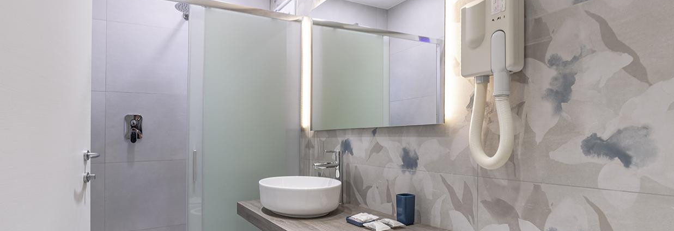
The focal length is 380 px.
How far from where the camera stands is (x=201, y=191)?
208cm

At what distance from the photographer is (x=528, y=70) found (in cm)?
108

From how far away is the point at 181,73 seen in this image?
2823 millimetres

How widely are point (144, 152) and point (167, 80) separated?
0.54 metres

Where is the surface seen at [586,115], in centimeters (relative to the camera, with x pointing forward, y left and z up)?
(95, -61, 0)

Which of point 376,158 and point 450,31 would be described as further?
point 376,158

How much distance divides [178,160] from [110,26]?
1035mm

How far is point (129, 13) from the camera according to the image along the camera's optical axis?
2.63 meters

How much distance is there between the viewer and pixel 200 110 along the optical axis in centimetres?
209

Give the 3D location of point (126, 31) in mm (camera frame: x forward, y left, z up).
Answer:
(2617, 1459, 584)

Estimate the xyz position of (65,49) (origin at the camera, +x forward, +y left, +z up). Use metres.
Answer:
(1.12, 0.80, 0.19)

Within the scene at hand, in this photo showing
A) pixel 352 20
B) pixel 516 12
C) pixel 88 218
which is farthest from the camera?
pixel 352 20

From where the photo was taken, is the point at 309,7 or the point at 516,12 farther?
the point at 309,7

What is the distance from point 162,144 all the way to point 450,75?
86.3 inches

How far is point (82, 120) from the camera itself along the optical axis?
147 centimetres

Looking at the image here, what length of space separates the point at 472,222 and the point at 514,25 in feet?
2.02

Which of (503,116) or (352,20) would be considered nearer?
(503,116)

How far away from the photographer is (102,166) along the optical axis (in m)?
2.54

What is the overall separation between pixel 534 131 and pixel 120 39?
8.54 ft

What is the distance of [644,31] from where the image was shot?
853 millimetres

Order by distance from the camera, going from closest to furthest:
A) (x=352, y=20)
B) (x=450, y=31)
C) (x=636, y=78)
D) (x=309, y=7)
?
(x=636, y=78), (x=450, y=31), (x=352, y=20), (x=309, y=7)

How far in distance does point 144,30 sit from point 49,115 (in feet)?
6.34

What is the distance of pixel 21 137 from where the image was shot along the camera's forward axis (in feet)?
2.48
